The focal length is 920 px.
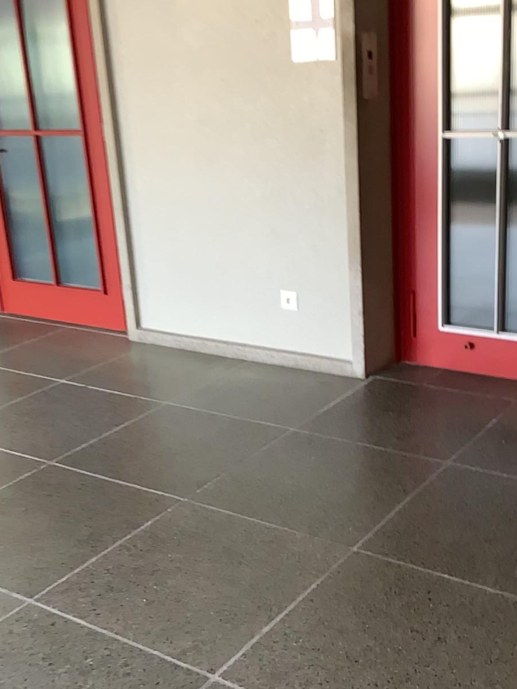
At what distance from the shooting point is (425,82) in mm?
3905

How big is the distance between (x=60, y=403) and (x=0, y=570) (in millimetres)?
1411

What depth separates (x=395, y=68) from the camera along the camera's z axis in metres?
3.94

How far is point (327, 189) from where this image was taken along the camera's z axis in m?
4.07

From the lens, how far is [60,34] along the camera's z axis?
4.83m

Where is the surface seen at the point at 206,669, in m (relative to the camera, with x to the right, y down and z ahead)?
(-0.13, 0.81, 2.28)

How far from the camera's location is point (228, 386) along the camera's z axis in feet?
13.8

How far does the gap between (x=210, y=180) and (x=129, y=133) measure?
542 millimetres

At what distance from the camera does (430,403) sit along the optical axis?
12.6 ft

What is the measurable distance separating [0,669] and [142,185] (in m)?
2.89

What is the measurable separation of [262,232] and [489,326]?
114 centimetres

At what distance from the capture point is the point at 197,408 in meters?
3.97

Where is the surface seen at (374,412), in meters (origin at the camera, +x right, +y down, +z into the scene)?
(0.48, 0.28, 3.79)

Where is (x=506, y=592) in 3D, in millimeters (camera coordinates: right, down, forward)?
(682, 680, 2500)

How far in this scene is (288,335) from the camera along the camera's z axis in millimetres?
4429

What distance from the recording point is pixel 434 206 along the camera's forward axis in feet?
13.4

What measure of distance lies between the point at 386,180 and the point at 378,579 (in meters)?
2.06
